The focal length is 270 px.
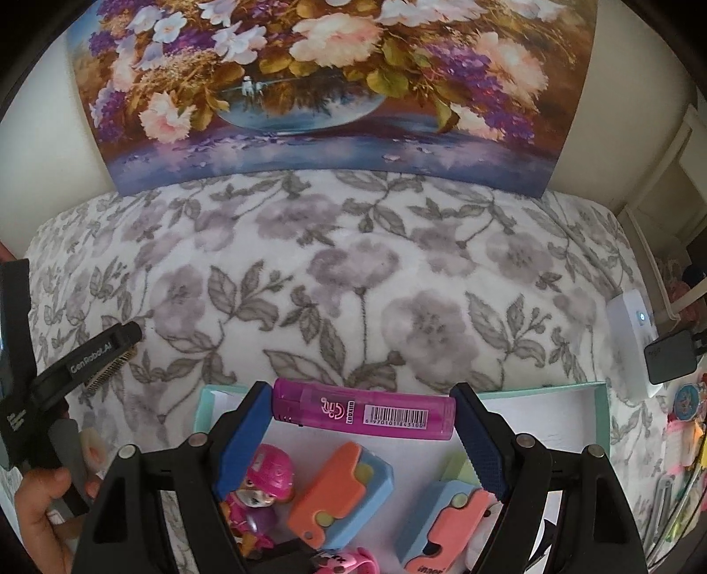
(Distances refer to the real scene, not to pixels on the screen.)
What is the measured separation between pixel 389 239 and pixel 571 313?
18.7cm

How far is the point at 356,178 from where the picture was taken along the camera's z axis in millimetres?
258

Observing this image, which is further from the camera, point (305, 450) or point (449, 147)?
point (449, 147)

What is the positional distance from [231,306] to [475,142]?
27.7 cm

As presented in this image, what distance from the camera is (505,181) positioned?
0.814ft

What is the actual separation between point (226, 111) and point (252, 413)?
0.286m

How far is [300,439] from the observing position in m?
0.160

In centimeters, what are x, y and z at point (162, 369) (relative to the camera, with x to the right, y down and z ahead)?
(-16.2, 4.9, 17.8)

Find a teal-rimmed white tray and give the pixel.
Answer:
(553,387)

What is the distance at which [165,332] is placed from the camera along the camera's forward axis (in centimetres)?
19.1

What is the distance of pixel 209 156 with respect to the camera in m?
0.244

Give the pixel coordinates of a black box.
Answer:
(672, 358)

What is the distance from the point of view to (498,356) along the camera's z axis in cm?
18.5

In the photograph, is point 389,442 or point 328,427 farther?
point 389,442

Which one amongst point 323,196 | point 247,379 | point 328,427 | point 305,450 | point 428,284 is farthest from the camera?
point 323,196

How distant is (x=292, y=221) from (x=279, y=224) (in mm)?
12

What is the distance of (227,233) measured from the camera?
9.08 inches

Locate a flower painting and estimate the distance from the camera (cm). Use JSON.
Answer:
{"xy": [332, 88], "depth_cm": 18.7}

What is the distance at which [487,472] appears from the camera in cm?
7.0

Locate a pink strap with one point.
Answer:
(354, 561)

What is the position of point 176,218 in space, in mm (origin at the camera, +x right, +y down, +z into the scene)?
(-206, -105, 244)

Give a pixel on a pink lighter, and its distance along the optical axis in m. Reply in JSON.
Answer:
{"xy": [363, 413], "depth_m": 0.105}
